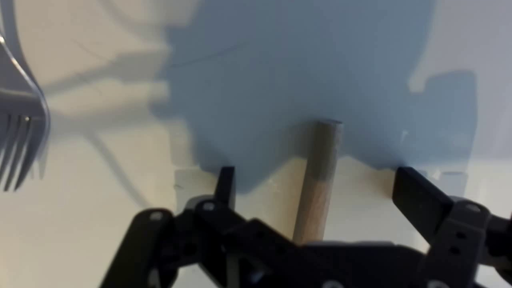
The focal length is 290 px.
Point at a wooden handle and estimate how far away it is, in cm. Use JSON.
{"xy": [321, 166], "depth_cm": 14.8}
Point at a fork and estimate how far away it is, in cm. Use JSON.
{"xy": [24, 107], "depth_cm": 14.6}
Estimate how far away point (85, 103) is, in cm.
14.8
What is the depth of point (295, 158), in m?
0.15
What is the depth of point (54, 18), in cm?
13.7
